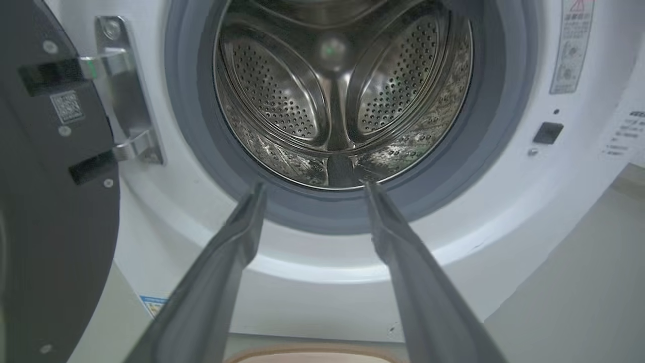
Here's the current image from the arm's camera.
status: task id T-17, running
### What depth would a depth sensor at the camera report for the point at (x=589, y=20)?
~18.8 centimeters

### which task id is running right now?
the task id running is T-17.

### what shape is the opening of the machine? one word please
round

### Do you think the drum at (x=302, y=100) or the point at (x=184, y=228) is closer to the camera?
the point at (x=184, y=228)

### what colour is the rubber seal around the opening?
grey

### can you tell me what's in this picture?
a gripper is reaching toward an open front-loading washing machine with an empty metal drum.

